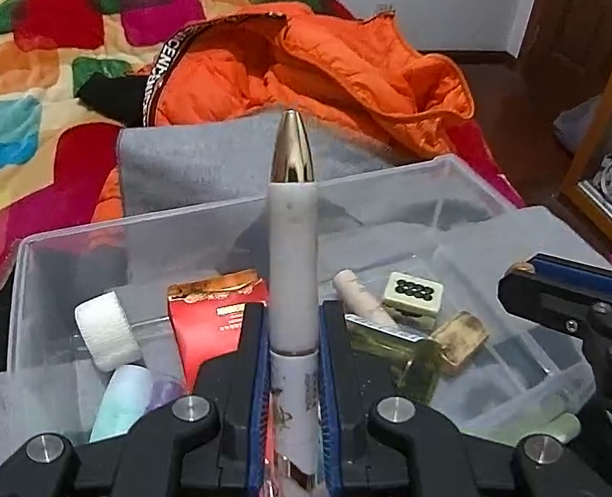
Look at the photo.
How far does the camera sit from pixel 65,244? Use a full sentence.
In camera coordinates, pixel 65,244 has a depth of 22.0 cm.
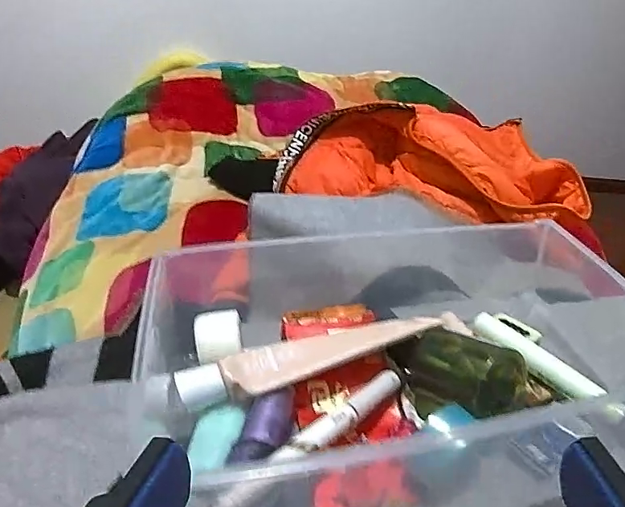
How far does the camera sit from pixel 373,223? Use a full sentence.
In camera coordinates, pixel 373,223 has a depth of 44.4 cm.
